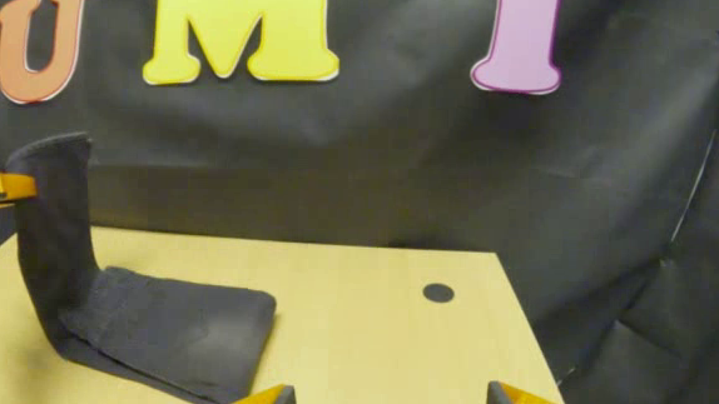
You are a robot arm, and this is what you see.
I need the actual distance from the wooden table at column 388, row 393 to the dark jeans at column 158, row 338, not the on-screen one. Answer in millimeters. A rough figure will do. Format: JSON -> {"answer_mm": 326}
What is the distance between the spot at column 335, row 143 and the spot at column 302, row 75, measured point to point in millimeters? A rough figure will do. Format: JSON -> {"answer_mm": 141}
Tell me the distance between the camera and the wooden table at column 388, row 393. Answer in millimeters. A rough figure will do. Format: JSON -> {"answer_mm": 475}
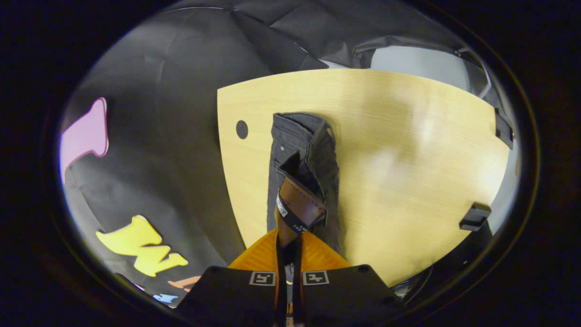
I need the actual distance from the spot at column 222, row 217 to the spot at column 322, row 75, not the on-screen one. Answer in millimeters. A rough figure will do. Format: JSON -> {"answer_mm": 592}
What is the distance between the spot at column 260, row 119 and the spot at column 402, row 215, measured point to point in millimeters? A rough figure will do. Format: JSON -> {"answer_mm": 362}
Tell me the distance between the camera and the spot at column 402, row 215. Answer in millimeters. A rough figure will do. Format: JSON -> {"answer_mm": 201}
